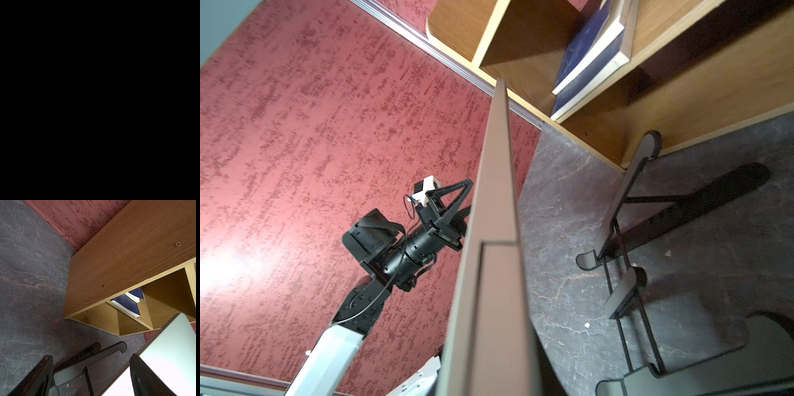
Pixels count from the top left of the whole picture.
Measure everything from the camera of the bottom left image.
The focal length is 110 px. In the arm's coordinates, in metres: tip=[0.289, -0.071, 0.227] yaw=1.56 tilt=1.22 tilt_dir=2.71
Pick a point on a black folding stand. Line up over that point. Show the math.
Black folding stand: pixel (88, 357)
Where the gripper would land: (11, 366)
Error right in the image ≈ 0.150 m
Error up in the image ≈ 0.020 m
Image right, in the arm's axes = (cos(yaw), sin(yaw)) = (cos(1.56), sin(1.56)) = (0.011, 1.000)
Image up, in the arm's axes = (-sin(yaw), cos(yaw)) = (-1.000, 0.011)
Move = error right × image right + error up × image up = 0.150 × (0.011, 1.000) + 0.020 × (-1.000, 0.011) = (-0.018, 0.150) m
Goal = tip + move = (0.289, -0.071) + (-0.018, 0.150) = (0.271, 0.079) m
Length of the move = √((-0.018)² + 0.150²) = 0.151 m
Lined up before moving (within 0.02 m)? 0.151 ≥ 0.02, so no
